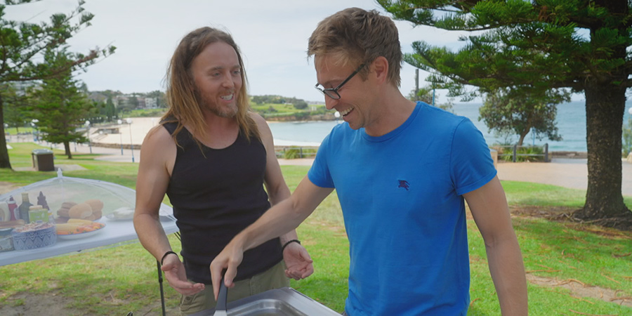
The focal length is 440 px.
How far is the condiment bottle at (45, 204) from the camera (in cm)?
283.8
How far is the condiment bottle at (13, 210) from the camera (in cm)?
269.1
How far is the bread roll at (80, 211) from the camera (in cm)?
280.5
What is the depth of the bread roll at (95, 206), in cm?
292.6
